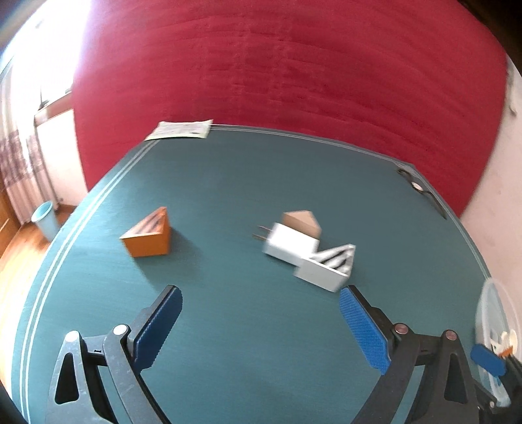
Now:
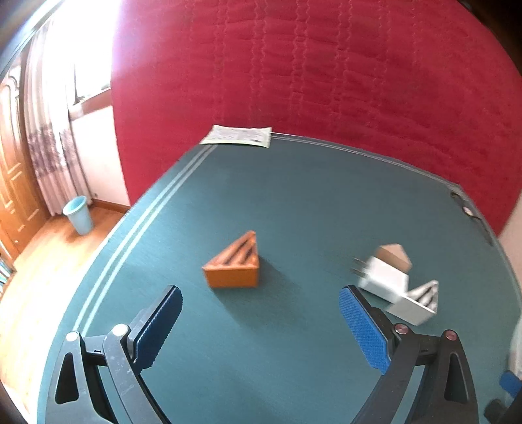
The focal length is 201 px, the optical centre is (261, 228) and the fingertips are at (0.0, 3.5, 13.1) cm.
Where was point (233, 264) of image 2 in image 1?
[142, 233]
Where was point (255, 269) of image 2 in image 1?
[162, 237]
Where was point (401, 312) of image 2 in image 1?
[308, 276]
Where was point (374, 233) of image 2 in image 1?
[292, 204]
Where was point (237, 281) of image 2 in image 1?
[149, 249]
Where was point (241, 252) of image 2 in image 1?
[151, 223]
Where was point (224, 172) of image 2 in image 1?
[161, 162]
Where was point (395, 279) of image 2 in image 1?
[300, 242]
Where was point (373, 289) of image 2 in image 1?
[275, 253]
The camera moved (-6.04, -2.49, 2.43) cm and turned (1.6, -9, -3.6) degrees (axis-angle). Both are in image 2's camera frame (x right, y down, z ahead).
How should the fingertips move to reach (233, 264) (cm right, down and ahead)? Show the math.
Match in image 1: (142, 233)
Lens distortion: too large to triangulate
Estimated depth ≈ 15.1 cm
Right of the camera = (x − centre x) × depth / focal length = (233 − 261) × 15.1 / 201 = -2.1 cm
Down from the camera = (y − centre y) × depth / focal length = (264 − 228) × 15.1 / 201 = 2.7 cm
From the fingertips = (right, down, depth) − fingertips = (-2.1, 2.7, 15.1) − (0.0, 3.5, 13.1) = (-2.1, -0.8, 2.0) cm
Would closing now pinch that exact spot? no
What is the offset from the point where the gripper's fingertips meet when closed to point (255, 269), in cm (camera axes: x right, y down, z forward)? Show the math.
Match in image 1: (162, 237)
Lens distortion: too large to triangulate
Estimated depth ≈ 15.2 cm
Right of the camera = (x − centre x) × depth / focal length = (255 − 261) × 15.2 / 201 = -0.5 cm
Down from the camera = (y − centre y) × depth / focal length = (269 − 228) × 15.2 / 201 = 3.1 cm
From the fingertips = (right, down, depth) − fingertips = (-0.5, 3.1, 15.2) − (0.0, 3.5, 13.1) = (-0.5, -0.4, 2.1) cm
Would closing now pinch that exact spot? no
